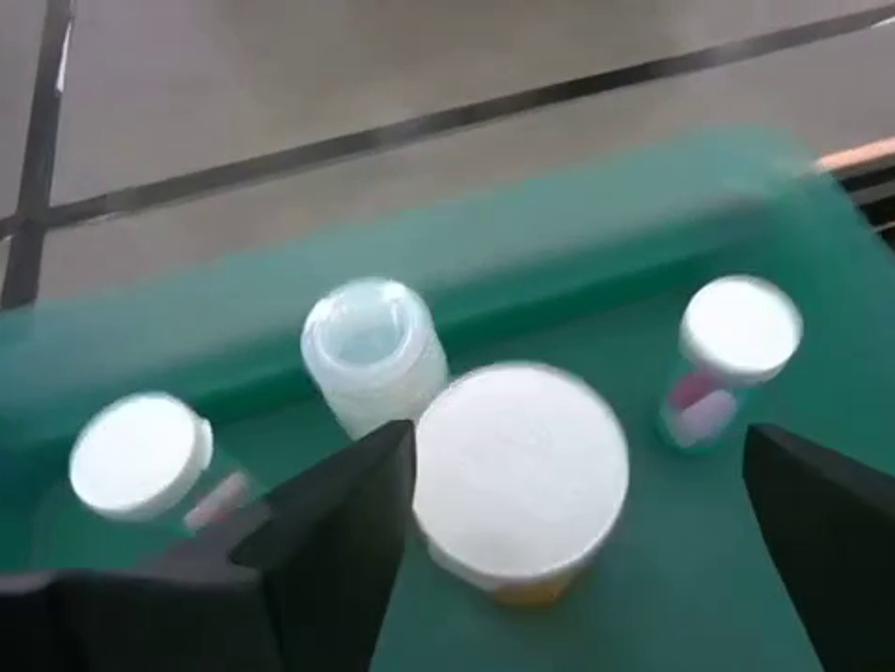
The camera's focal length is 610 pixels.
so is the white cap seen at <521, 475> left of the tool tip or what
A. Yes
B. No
A
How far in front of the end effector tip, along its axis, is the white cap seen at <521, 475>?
0.5 in
